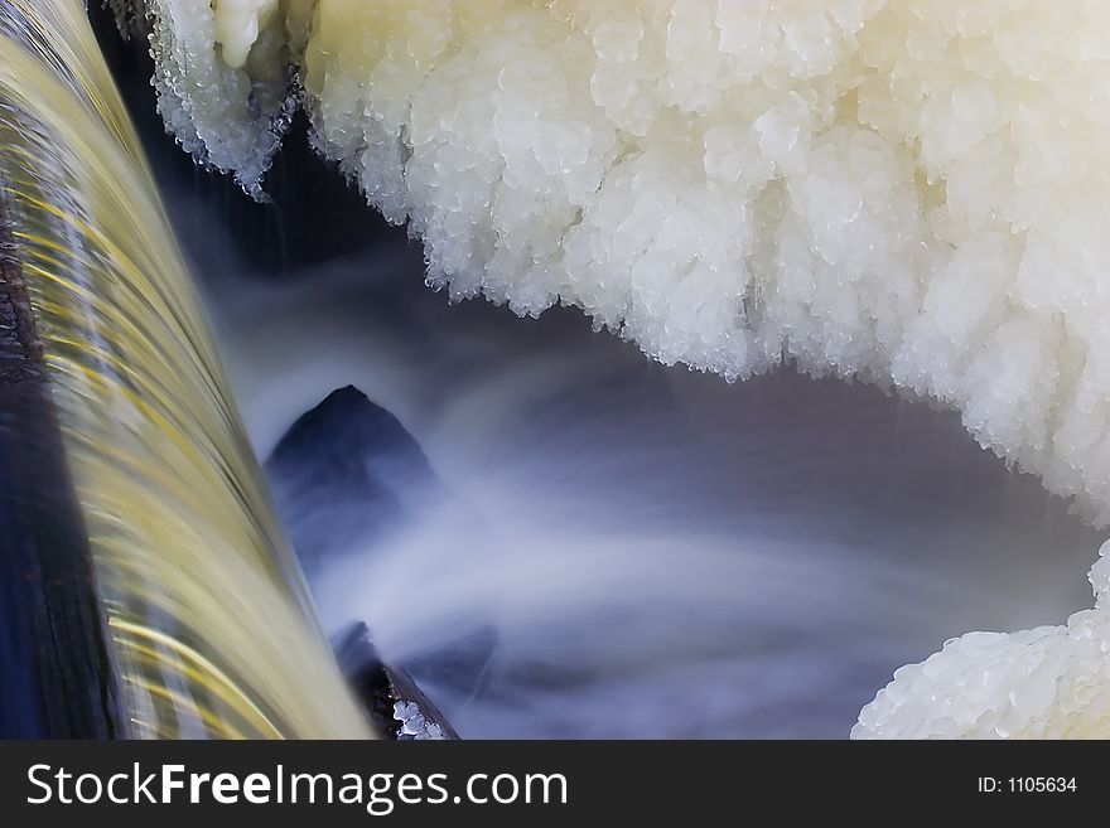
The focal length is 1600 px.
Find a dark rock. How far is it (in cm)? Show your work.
Location: (346, 477)
Edges: (295, 547), (391, 414)
Apparent size = √((391 − 295)² + (547 − 414)²) = 164 px
Actual size ≈ 21.0 cm
Distance = focal length × actual size / apparent size = 1600 × 21.0 / 164 = 204.9 cm
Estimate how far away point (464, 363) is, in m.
2.154
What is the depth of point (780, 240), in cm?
185.3
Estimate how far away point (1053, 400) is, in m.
1.820
